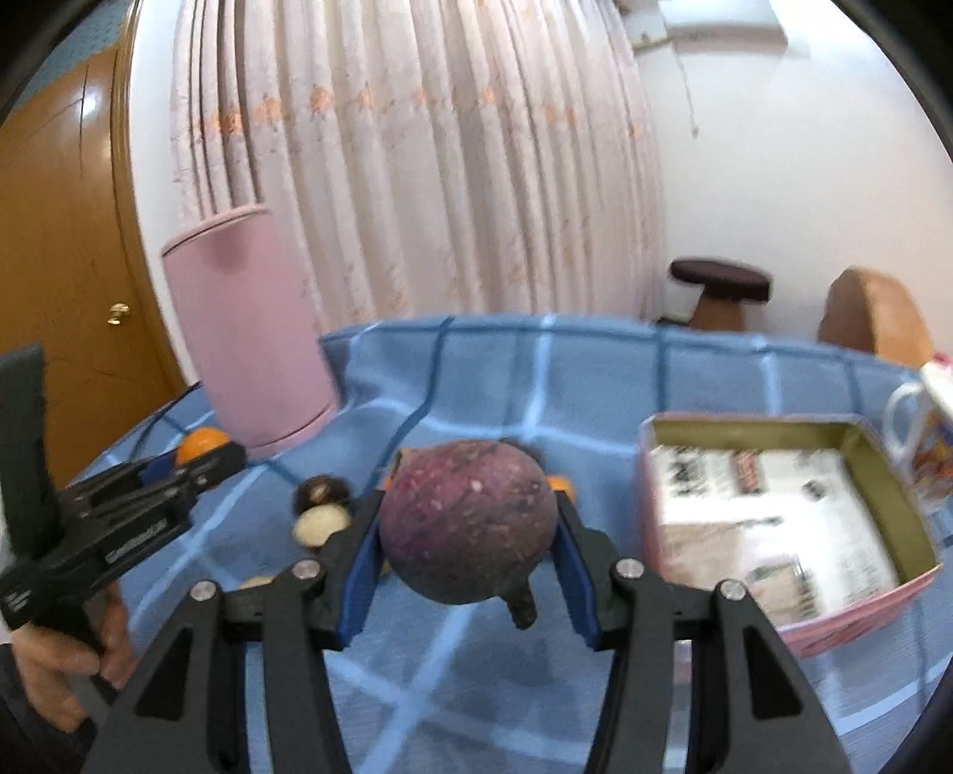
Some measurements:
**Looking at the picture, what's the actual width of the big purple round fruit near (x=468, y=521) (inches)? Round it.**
2 inches.

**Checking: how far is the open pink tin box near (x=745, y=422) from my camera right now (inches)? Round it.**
8 inches.

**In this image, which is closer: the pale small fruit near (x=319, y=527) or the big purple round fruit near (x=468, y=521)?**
The big purple round fruit.

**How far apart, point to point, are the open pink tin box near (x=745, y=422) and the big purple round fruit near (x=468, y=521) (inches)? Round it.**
9 inches.

